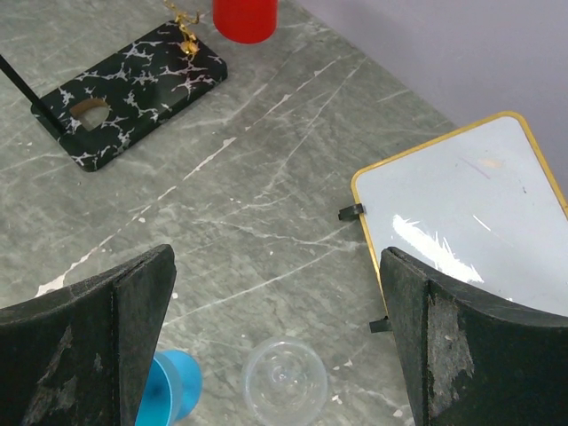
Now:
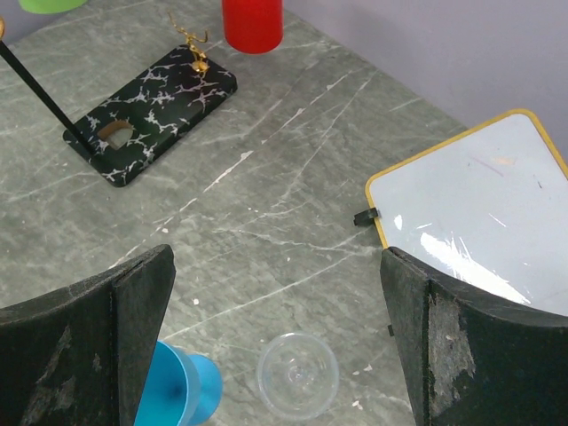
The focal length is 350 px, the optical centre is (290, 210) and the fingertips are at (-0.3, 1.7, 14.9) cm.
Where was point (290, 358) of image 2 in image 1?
[273, 357]
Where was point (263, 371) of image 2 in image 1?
[250, 374]
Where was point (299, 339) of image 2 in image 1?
[289, 346]
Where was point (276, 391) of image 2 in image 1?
[258, 391]
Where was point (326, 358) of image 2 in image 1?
[312, 360]
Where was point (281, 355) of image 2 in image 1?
[266, 355]
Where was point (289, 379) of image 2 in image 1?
[273, 379]
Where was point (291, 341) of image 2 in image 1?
[280, 346]
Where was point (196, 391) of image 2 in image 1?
[179, 391]
